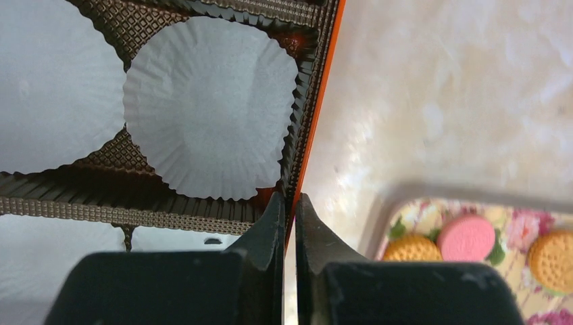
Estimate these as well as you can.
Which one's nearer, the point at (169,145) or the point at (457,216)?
point at (169,145)
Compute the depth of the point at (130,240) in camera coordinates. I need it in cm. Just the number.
18.1
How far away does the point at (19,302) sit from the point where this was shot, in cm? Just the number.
19.6
